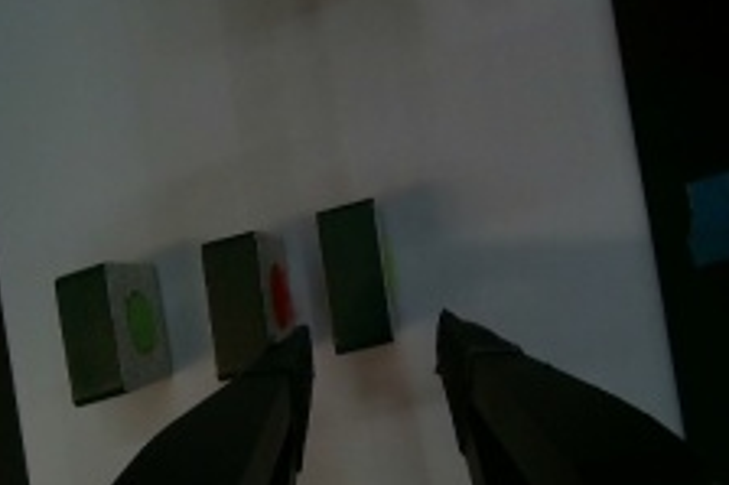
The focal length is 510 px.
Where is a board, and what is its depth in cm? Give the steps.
Location: (258, 66)
Opposite edges: (3, 313), (646, 213)
Apparent size = √((646 − 3)² + (313 − 213)²) = 651 px
Real size ≈ 27.0 cm
Distance = focal length × real size / apparent size = 510 × 27.0 / 651 = 21.2 cm
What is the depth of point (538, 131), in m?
0.194
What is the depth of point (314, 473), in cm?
20.9
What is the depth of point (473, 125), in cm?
19.8
